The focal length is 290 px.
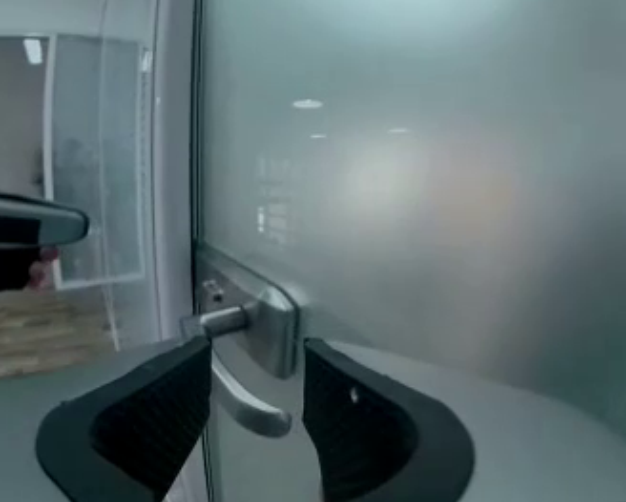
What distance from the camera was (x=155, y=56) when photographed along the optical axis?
230 mm

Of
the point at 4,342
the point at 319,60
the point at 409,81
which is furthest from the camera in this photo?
the point at 4,342

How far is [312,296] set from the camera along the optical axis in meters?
0.204

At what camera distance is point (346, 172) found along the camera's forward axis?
0.166m

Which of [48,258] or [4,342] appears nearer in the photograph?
[48,258]

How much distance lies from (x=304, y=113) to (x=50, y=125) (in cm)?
259.3

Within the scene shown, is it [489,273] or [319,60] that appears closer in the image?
[489,273]

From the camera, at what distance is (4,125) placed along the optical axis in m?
1.290

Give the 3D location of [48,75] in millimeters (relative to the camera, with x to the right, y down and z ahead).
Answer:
(-2043, -1346, 1381)

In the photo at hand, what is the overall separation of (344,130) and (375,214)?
2.04 inches

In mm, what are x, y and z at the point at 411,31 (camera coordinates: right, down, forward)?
(54, -103, 118)

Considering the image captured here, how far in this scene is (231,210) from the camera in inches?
10.53

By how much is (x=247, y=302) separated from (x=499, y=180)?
7.53 inches

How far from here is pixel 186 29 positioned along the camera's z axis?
0.762 ft

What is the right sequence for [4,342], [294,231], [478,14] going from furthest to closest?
1. [4,342]
2. [294,231]
3. [478,14]

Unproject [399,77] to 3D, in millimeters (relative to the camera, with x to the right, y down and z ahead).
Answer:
(47, -84, 129)

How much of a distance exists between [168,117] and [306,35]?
17.3 cm

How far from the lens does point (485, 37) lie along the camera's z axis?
0.097m

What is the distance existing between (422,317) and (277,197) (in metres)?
0.130

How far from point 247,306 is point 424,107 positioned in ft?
0.620

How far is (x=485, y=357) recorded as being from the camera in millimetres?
124

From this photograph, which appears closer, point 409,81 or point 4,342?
point 409,81

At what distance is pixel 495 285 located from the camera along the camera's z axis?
11.9cm
